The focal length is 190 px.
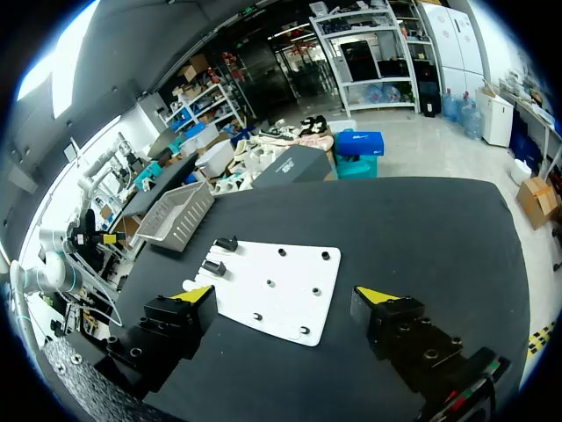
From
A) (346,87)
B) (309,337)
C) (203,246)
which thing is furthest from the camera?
(346,87)

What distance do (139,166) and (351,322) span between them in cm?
171.9

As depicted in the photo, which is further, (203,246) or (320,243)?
(203,246)

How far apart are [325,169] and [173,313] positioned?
33.49 inches

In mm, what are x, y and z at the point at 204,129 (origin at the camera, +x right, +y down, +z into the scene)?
(-1208, -1367, 2348)

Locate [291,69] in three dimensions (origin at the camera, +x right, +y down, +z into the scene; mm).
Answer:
(135, -3293, 3024)

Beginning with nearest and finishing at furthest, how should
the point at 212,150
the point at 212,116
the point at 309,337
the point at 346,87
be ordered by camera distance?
the point at 309,337 < the point at 212,150 < the point at 346,87 < the point at 212,116

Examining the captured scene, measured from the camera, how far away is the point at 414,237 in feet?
0.817

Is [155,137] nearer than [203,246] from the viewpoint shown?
No

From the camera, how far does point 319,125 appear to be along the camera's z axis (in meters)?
1.147

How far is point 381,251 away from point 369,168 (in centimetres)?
99.3

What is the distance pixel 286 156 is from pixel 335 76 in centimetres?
241.1

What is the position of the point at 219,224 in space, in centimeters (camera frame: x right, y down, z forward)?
(-17.9, 1.0, 49.1)

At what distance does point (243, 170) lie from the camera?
1.127m

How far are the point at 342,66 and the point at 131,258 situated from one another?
4757 millimetres

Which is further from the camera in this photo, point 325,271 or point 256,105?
point 256,105

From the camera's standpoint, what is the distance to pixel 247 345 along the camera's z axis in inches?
9.59

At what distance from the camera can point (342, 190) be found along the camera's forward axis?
0.388 m

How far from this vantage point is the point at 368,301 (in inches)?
3.45

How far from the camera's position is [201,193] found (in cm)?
54.6

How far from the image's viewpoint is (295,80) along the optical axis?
323.6 cm

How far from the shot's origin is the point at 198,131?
2.417 m

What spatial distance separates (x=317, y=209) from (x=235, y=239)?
0.586ft
